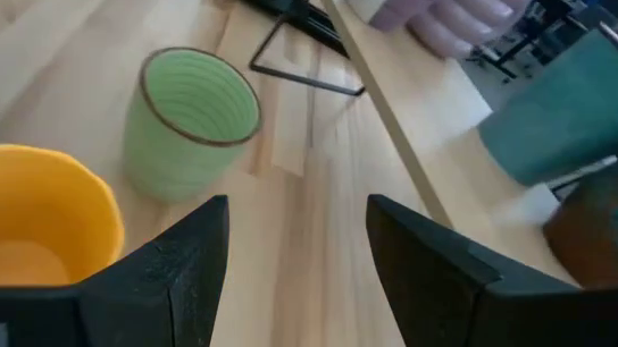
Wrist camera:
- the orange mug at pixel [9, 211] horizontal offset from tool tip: 15.3 centimetres to the left
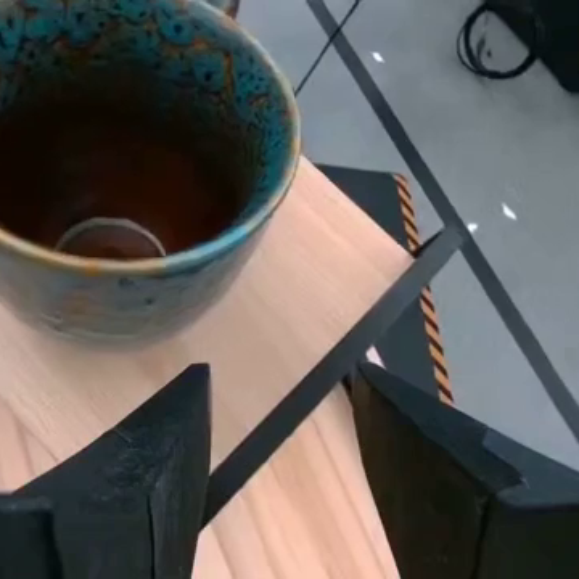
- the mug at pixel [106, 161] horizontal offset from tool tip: 6.1 centimetres to the left
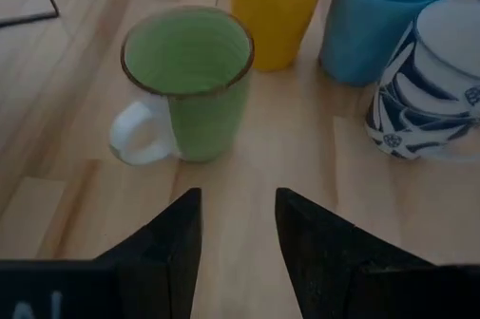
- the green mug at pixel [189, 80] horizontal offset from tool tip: 3.1 centimetres to the left
